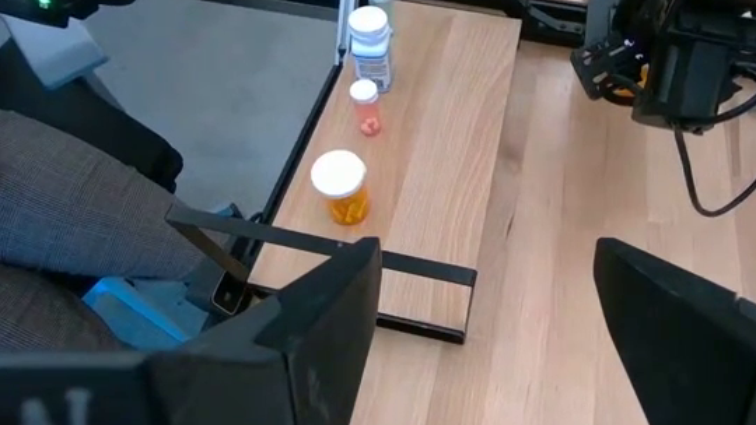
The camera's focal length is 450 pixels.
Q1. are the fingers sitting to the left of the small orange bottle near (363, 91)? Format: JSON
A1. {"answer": false}

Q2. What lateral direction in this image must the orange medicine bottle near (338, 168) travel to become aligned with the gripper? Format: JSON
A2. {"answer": "right"}

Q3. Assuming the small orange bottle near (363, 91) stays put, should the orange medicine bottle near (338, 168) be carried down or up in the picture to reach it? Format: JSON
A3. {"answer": "up"}

